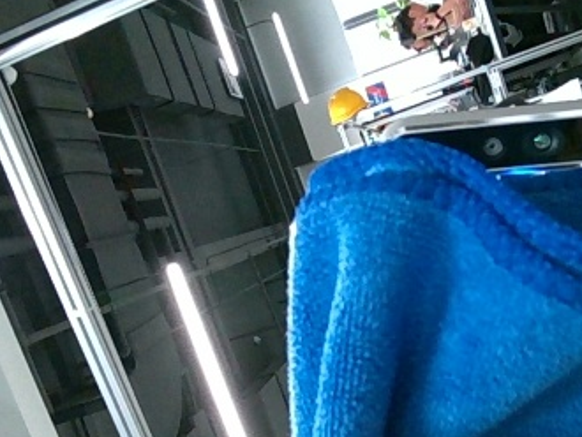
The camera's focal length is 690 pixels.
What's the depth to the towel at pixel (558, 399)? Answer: Estimated at 12.6 cm.
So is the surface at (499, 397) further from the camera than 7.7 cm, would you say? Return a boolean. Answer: True
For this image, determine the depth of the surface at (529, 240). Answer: About 11.8 cm.
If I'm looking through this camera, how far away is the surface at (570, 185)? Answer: Around 13.7 cm.
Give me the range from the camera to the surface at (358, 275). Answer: I'd estimate 12.3 cm.
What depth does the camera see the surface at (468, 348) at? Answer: About 12.5 cm.
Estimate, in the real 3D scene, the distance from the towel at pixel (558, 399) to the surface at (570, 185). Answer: Just about 4.4 cm.
